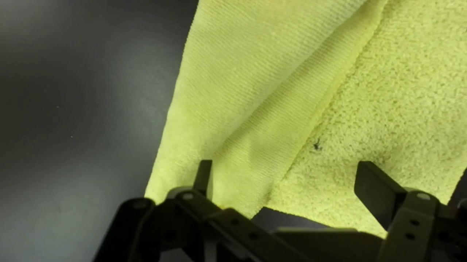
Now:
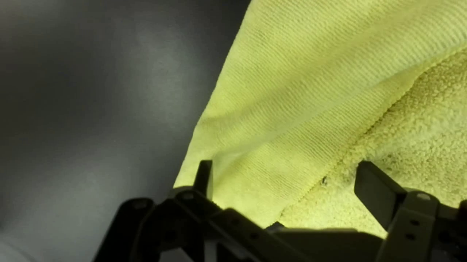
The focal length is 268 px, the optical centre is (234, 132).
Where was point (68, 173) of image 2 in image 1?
[14, 149]
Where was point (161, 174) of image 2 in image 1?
[105, 143]
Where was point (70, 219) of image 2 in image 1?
[16, 204]
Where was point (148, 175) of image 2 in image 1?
[93, 145]
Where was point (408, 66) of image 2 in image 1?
out of view
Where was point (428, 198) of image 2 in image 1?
on the gripper
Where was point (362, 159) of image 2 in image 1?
moved
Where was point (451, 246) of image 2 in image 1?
on the gripper
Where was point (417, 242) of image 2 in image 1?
on the gripper
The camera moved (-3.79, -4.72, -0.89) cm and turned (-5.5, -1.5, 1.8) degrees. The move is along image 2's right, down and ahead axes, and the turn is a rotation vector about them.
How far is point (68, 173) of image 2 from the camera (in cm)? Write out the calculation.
In image 1: (14, 149)
Lens distortion: small
Without the rotation = (14, 149) rotated by (5.5, 1.5, -1.8) degrees = (26, 130)
Shift in y = 130 - 173 = -43 px
Pixels from centre = 130 - 132 = -2 px
Depth = (focal length * move down - pixels from centre * move ahead) / shift = (268 * (-4.72) - (-2) * (-0.89)) / (-43) = (-1264.96 - 1.78) / (-43) = -1266.74 / (-43) = 29.5 cm
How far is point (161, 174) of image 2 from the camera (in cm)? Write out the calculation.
In image 1: (105, 143)
Lens distortion: small
Without the rotation = (105, 143) rotated by (5.5, 1.5, -1.8) degrees = (114, 121)
Shift in y = 121 - 174 = -53 px
Pixels from centre = 121 - 132 = -11 px
Depth = (focal length * move down - pixels from centre * move ahead) / shift = (268 * (-4.72) - (-11) * (-0.89)) / (-53) = (-1264.96 - 9.79) / (-53) = -1274.75 / (-53) = 24.1 cm
